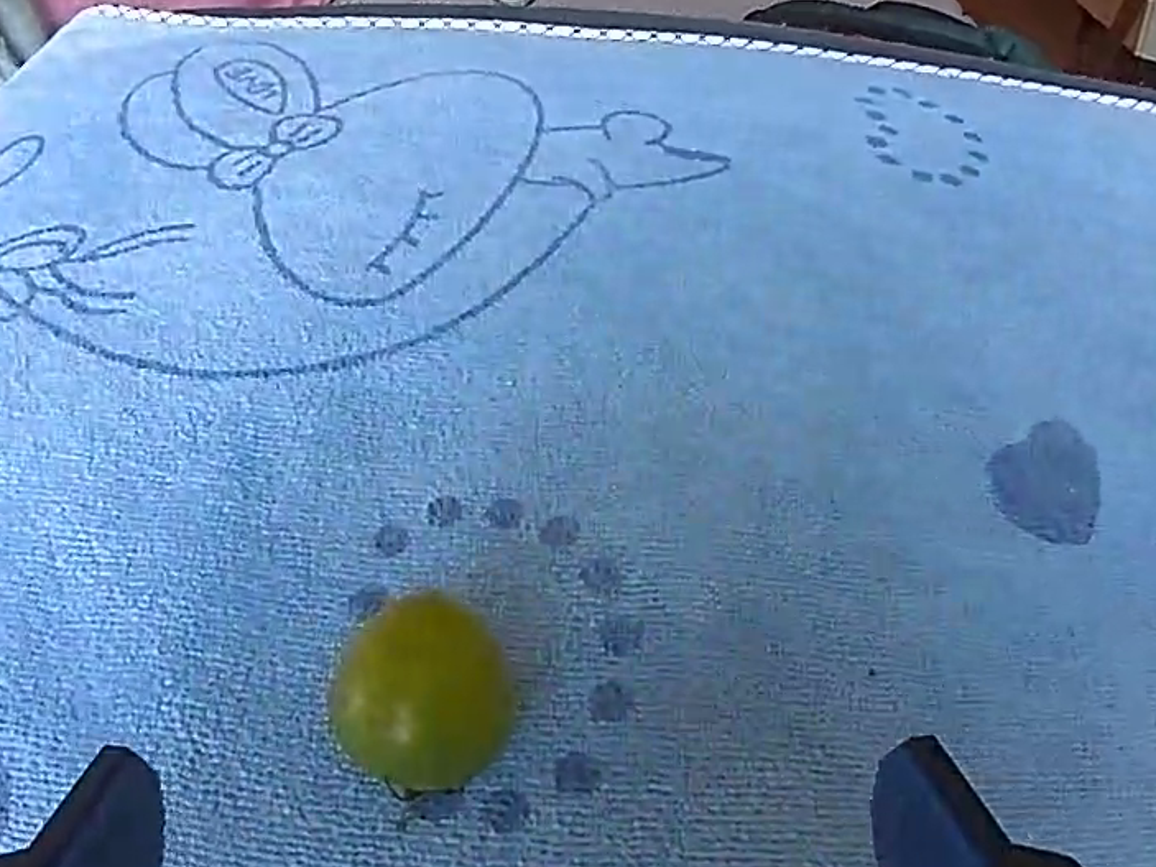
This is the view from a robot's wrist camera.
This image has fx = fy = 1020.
Question: Ignore everything else; how wide is the green tomato?
A) 1.1in
B) 0.1in
C) 0.5in
D) 0.2in
Answer: A) 1.1in

Question: depth of the green tomato
A) 5.6in
B) 3.4in
C) 16.0in
D) 9.5in
Answer: A) 5.6in

